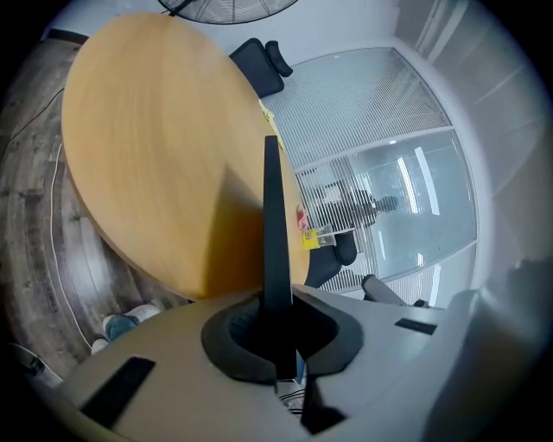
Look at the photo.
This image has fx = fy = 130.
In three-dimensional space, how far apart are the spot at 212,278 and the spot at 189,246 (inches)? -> About 1.3 in.
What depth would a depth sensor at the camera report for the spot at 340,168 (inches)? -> About 35.3 in.
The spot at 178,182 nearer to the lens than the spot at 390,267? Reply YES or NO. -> YES.
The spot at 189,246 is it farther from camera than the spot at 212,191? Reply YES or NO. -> NO.
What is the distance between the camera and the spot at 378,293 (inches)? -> About 5.2 in.
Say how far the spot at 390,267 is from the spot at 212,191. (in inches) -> About 51.2 in.
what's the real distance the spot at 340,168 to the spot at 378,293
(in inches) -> About 38.3 in.
